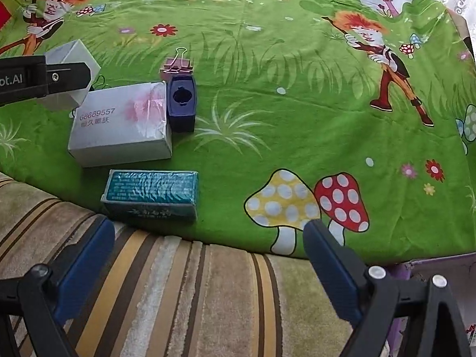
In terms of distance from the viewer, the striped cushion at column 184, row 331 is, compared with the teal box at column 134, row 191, closer.
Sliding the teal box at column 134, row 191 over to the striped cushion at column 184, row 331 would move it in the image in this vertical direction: down.
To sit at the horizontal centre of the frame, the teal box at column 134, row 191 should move right.
